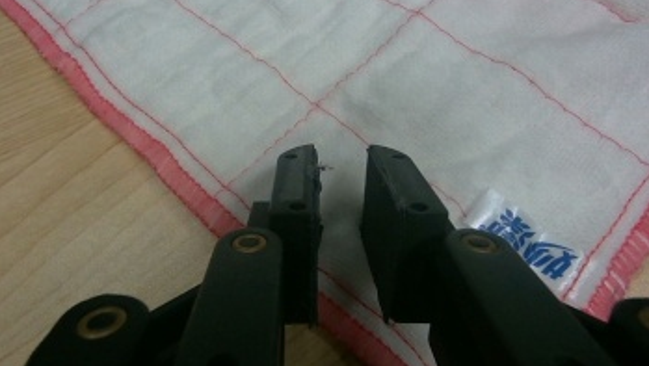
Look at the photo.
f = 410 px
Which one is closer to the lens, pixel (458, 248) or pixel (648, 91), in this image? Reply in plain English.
Looks like pixel (458, 248).
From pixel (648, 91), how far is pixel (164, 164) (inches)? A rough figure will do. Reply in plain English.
Straight line: 6in.
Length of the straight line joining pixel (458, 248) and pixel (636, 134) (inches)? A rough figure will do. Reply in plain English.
Straight line: 4in.
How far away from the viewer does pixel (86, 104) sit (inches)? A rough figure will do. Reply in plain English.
Around 5in.
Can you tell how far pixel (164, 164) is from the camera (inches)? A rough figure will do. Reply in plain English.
About 5in.
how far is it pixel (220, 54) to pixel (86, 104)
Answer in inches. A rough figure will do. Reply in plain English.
My estimate is 2in.
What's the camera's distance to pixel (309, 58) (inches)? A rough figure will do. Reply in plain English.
Somewhere near 5in.
